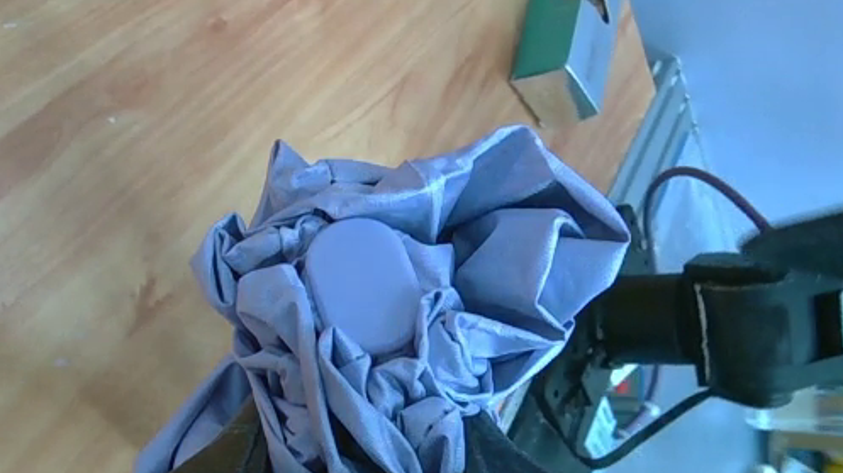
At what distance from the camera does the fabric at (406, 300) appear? 0.118 m
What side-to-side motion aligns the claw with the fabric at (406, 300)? 0.007 m right
